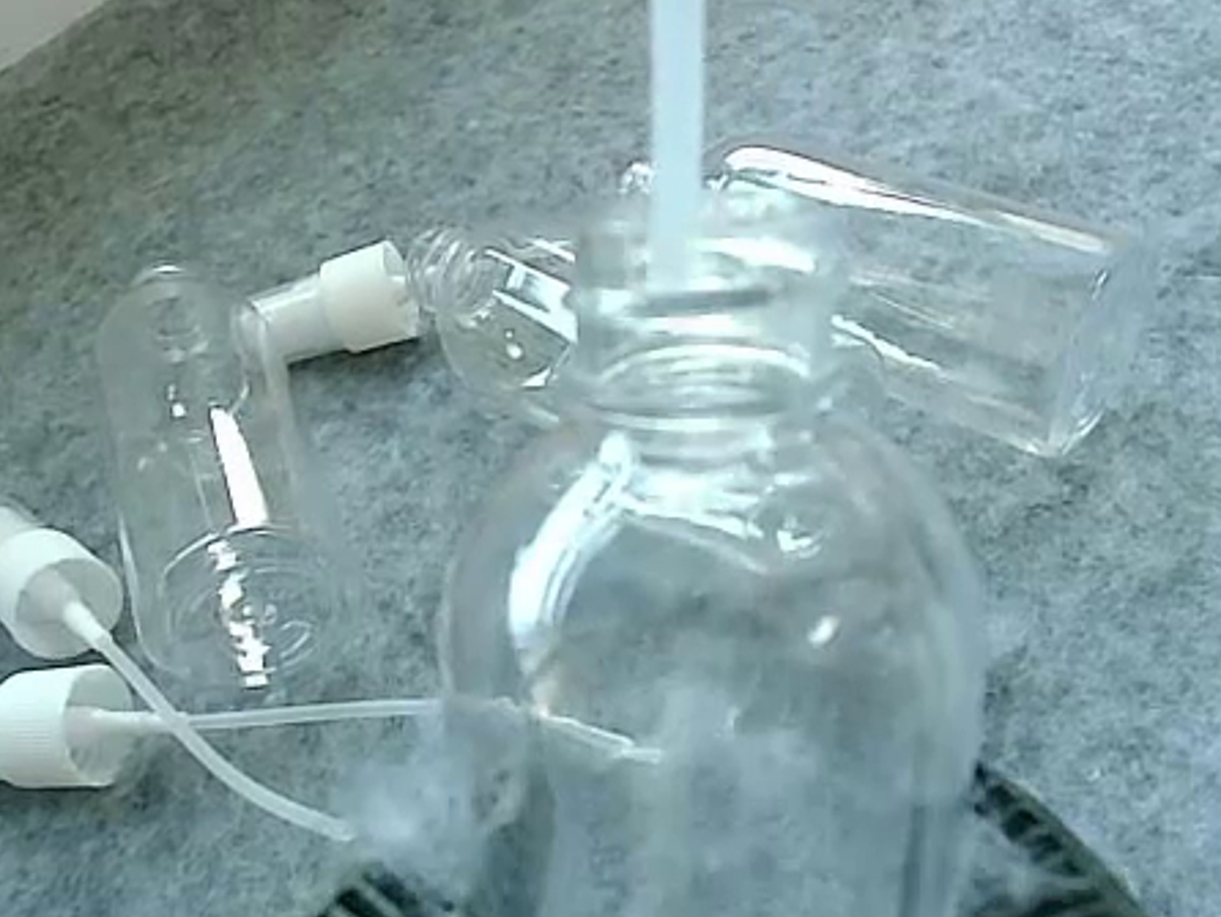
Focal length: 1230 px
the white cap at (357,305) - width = 0.02m
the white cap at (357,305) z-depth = 0.29m
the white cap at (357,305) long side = 0.04m
